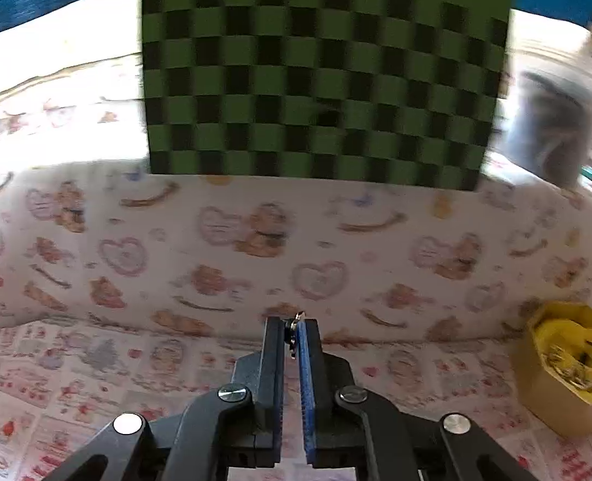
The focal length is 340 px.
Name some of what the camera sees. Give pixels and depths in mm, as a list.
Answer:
- green checkerboard box (320, 66): 127 mm
- printed cloth (80, 383): 187 mm

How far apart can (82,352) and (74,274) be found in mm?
62

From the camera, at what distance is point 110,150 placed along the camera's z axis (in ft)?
0.59

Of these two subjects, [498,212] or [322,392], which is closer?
[322,392]

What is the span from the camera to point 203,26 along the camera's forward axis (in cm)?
11.4

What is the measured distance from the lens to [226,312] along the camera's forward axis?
0.23m

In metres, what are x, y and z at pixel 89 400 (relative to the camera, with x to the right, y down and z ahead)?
(-0.138, 0.108, 0.177)

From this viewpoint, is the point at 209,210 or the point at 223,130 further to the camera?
the point at 209,210

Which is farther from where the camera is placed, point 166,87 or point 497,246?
point 497,246

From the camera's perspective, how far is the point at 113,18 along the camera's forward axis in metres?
0.13

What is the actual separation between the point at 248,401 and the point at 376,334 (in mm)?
190

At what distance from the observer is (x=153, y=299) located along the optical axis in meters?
0.22

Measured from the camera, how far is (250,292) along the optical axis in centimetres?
22.0

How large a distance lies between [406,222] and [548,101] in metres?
0.15

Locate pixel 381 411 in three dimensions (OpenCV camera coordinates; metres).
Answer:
(0.021, 0.042, 0.073)

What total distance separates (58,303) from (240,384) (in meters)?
0.23

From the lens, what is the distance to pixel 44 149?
0.625ft

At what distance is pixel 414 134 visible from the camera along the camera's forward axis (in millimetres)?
144
